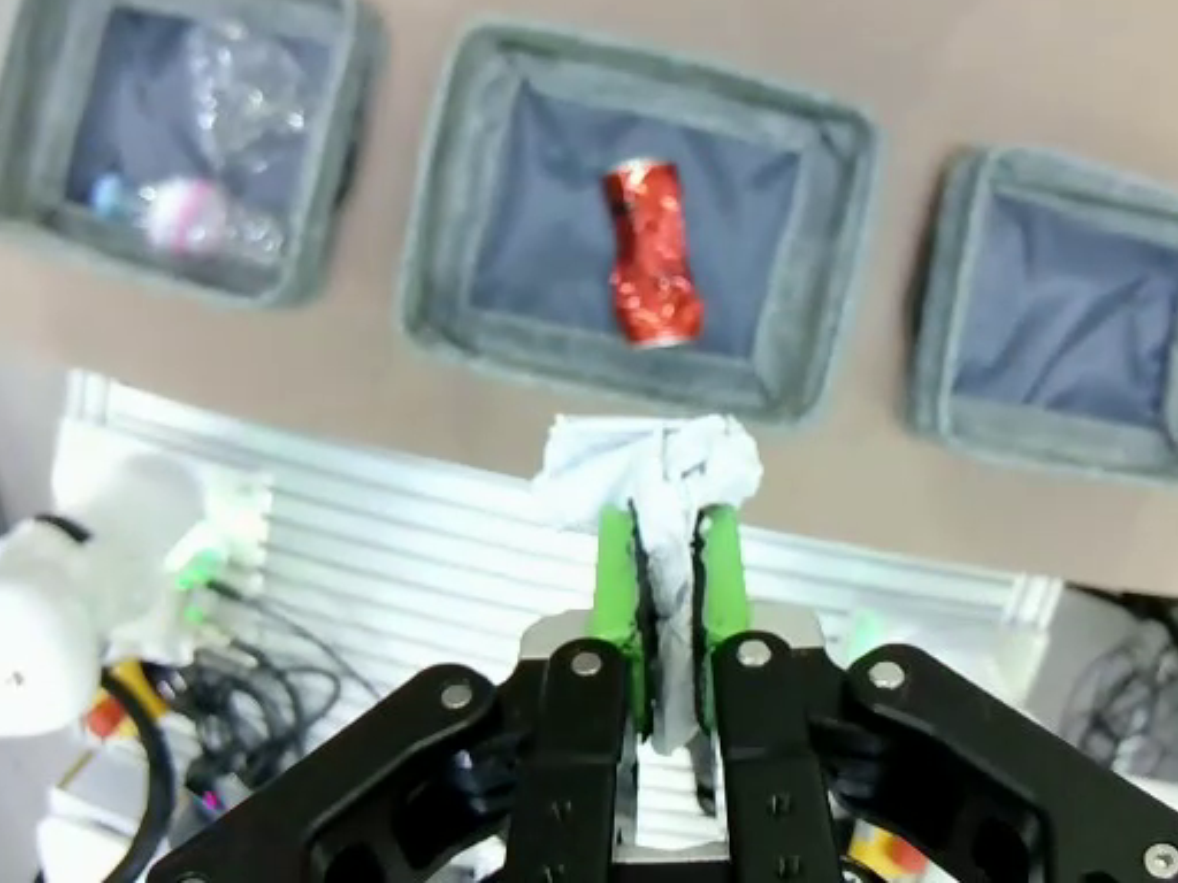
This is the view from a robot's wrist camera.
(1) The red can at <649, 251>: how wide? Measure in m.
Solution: roughly 0.048 m
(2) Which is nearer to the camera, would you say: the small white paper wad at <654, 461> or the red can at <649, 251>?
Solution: the small white paper wad
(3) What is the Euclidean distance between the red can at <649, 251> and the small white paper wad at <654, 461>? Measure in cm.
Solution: roughly 41.4 cm
